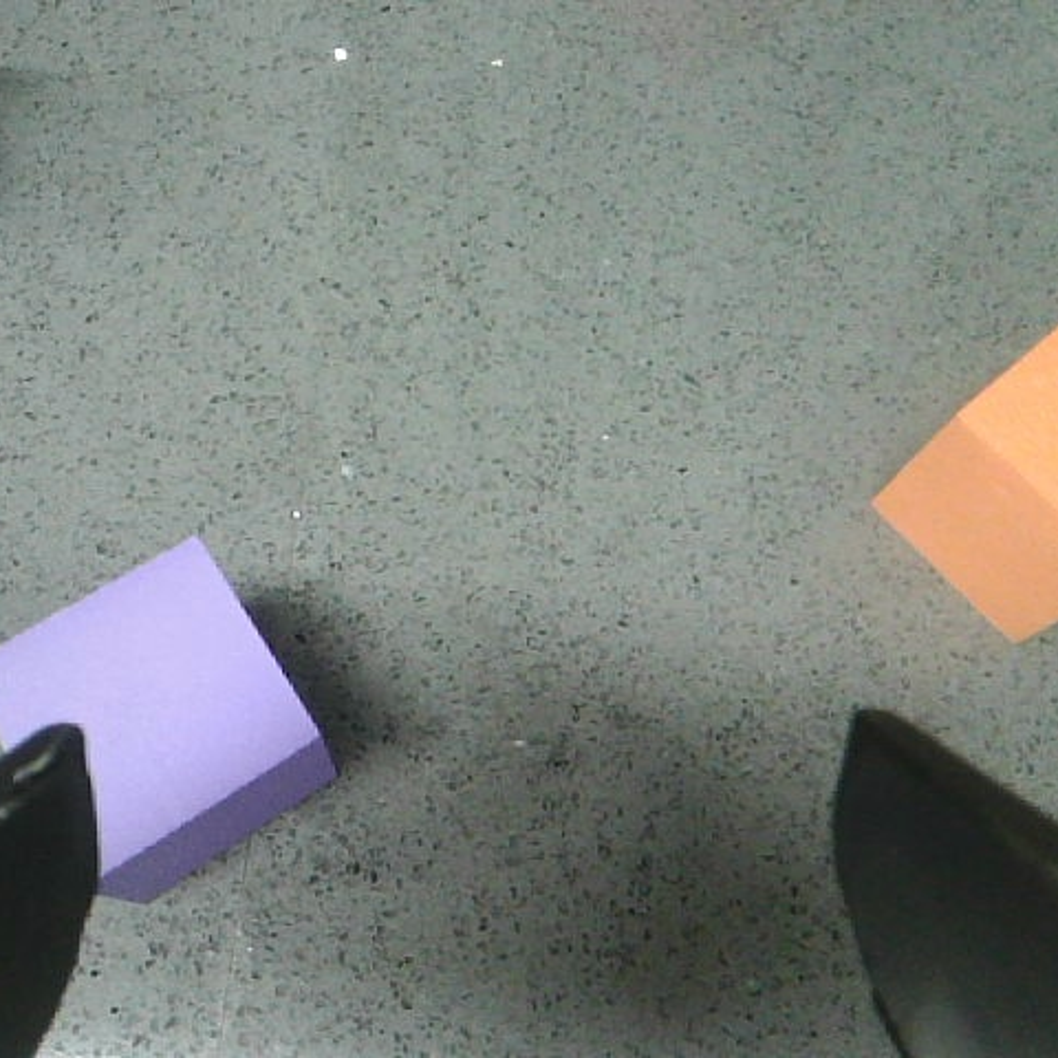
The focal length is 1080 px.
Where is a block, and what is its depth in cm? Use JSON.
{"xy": [206, 748], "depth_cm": 24.9}
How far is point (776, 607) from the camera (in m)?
0.331
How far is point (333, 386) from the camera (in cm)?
35.2
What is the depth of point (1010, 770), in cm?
31.5
